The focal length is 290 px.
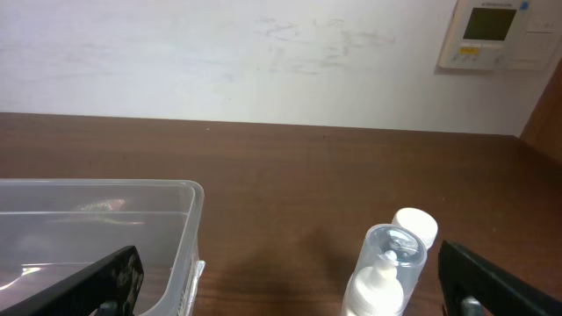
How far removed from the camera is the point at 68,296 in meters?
0.06

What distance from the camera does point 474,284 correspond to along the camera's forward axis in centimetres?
7.1

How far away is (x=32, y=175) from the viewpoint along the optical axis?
41.6cm

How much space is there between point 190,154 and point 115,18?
0.974 ft

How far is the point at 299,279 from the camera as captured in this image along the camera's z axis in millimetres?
286

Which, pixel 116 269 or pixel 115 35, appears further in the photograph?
pixel 115 35

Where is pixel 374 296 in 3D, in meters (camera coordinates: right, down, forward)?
(0.057, 0.083, 0.168)

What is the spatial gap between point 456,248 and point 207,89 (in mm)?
573

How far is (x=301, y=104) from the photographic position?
0.61 m

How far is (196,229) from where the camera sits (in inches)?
8.34

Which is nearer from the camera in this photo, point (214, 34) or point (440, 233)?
point (440, 233)

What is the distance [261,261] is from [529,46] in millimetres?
639

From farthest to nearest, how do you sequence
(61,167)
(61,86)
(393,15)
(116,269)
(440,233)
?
(61,86) > (393,15) > (61,167) > (440,233) > (116,269)

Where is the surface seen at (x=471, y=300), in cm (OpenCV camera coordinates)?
(5.1, 3.8, 7.4)

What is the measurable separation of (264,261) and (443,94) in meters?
0.52

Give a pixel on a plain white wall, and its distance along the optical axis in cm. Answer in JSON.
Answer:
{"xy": [219, 61], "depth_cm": 56.8}

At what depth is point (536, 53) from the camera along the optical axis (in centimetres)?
54.6

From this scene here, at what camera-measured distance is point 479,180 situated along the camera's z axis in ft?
1.53
